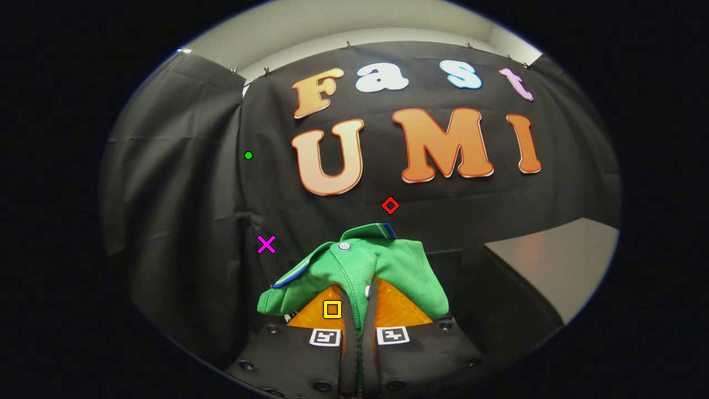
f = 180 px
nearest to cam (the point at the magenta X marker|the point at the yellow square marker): The point at the yellow square marker
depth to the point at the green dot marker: 69 centimeters
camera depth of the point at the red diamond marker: 64 centimeters
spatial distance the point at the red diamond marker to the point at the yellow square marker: 57 centimeters
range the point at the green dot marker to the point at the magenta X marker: 48 centimeters
